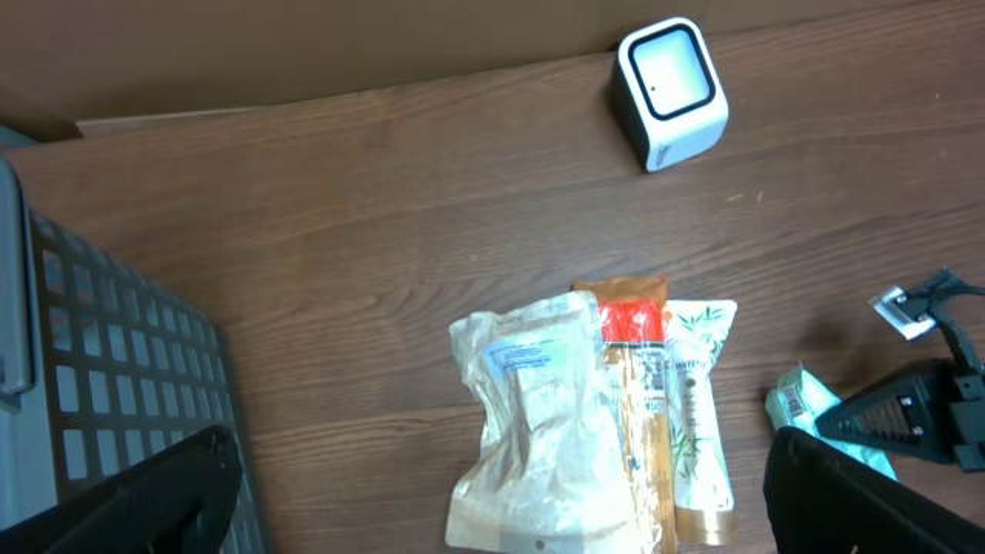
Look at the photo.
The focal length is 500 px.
| the green packet @ 802,399 left-right relation to gripper | Right. |
| the green packet @ 802,399 ahead of fingertips along the approach axis | 26.9 centimetres. |
